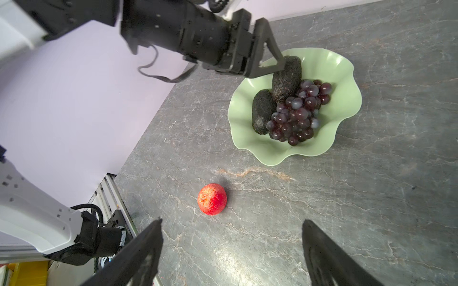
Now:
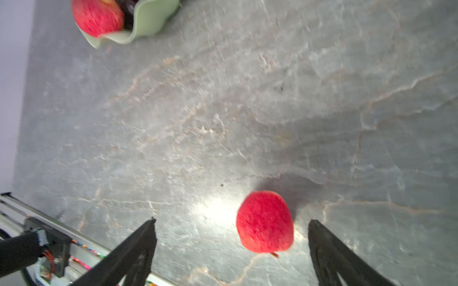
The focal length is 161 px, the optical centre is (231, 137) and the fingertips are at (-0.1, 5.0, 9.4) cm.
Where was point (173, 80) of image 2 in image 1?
[283, 196]
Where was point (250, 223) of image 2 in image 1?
out of view
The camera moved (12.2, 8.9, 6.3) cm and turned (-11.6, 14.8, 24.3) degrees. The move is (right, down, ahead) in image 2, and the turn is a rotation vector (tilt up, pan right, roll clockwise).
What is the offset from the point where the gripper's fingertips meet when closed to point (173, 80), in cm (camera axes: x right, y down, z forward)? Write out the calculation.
Match in image 1: (283, 196)
Lens distortion: small
With the camera's turn undone = (283, 196) rotated by (11.6, -14.8, -24.3) degrees = (251, 144)
Disparity in x = 251 - 173 = 78 px
Pixels from centre = 251 - 231 = 20 px
Depth = (focal length * move right - pixels from centre * move ahead) / disparity = (161 * 12.2 - 20 * 6.3) / 78 = (1964.2 - 126) / 78 = 1838.2 / 78 = 23.6 cm
Right of the camera: about -8.5 cm
Down from the camera: about -7.9 cm
From the fingertips = (right, down, depth) - fingertips = (-8.5, -7.9, 23.6) - (-0.1, 5.0, 9.4) = (-8.4, -12.9, 14.2) cm
Between the fingers? no
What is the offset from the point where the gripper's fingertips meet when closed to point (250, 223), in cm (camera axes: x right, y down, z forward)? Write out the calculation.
Match in image 1: out of view, so can't triangulate
Estimated depth: about 13.3 cm
Right of the camera: about 1.6 cm
Down from the camera: about 6.6 cm
From the fingertips = (right, down, depth) - fingertips = (1.6, 6.6, 13.3) - (-0.1, 5.0, 9.4) = (1.7, 1.6, 3.9) cm
Between the fingers? no
